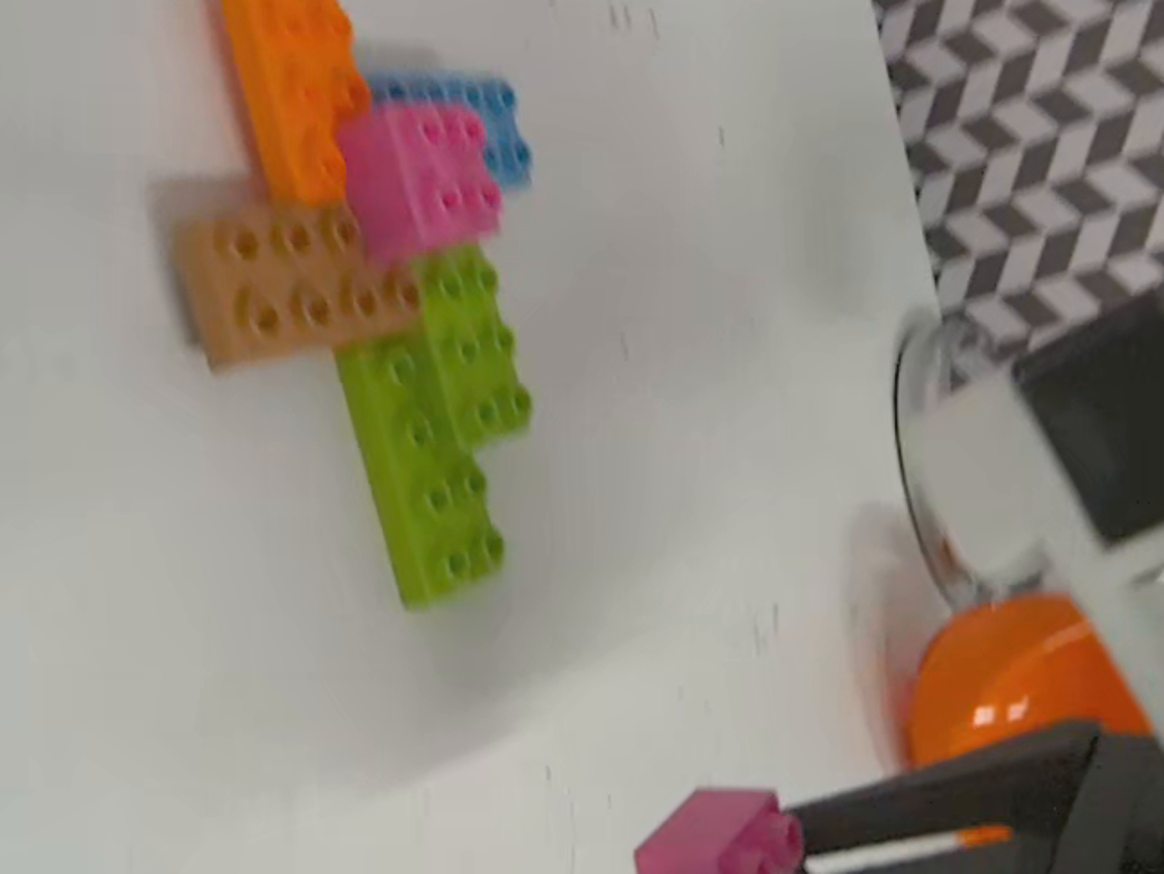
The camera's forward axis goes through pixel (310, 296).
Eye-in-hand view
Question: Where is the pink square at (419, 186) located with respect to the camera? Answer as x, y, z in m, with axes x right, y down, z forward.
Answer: (0.000, -0.046, 0.293)

